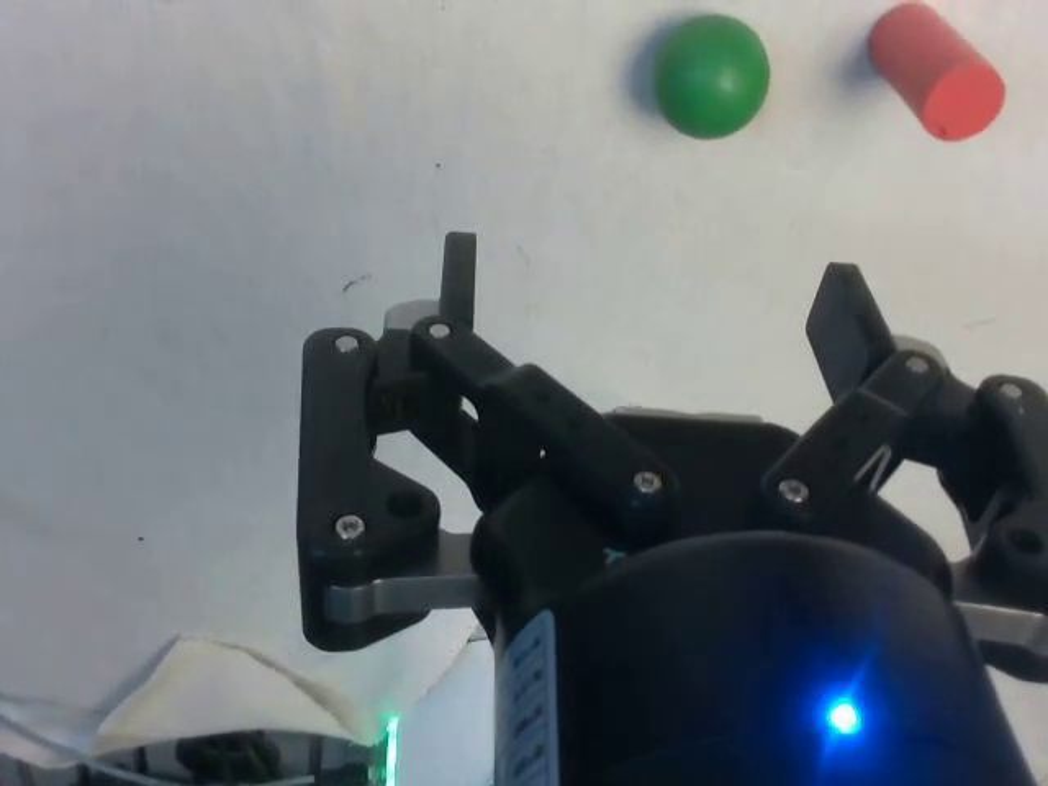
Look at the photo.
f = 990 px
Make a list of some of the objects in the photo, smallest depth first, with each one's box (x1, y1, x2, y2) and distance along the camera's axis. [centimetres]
red cylinder: [868, 3, 1005, 141]; 34.4 cm
green ball: [653, 15, 770, 139]; 36.1 cm

